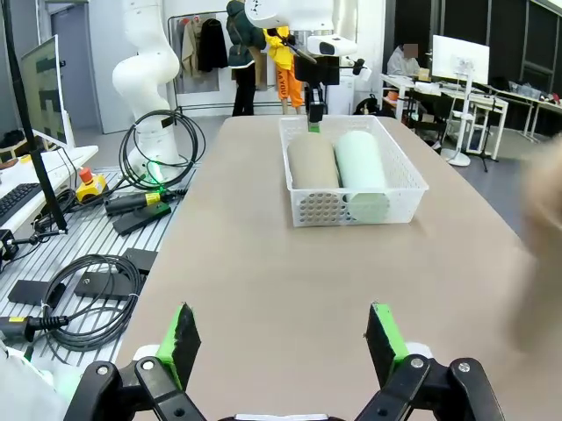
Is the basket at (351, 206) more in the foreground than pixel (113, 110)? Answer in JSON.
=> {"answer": true}
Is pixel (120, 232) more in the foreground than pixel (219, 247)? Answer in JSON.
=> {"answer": false}
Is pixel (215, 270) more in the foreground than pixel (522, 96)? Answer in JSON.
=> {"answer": true}
